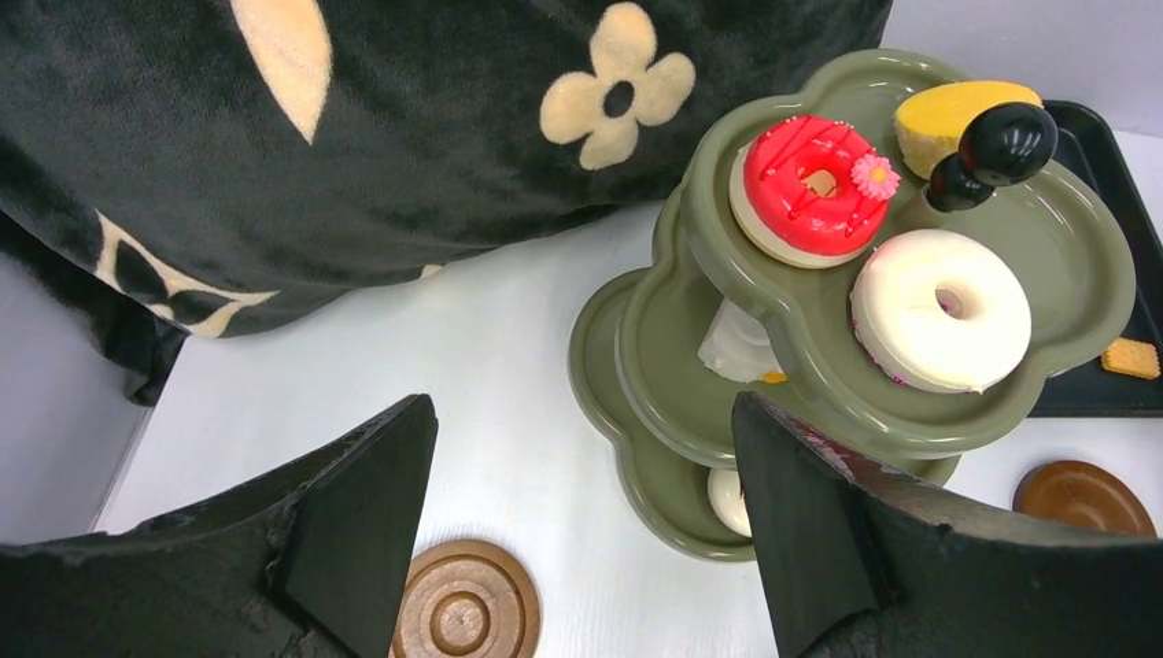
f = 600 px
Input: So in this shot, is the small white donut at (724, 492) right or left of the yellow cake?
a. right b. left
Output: b
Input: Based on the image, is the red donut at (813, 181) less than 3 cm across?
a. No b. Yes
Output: a
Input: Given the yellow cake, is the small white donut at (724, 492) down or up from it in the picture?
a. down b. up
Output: a
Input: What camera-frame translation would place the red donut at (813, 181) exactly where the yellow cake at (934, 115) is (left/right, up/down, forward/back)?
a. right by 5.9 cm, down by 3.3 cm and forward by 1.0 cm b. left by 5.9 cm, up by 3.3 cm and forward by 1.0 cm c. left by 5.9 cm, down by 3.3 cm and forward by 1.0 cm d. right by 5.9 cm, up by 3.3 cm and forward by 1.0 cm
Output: d
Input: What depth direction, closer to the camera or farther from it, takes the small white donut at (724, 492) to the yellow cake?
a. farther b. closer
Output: b
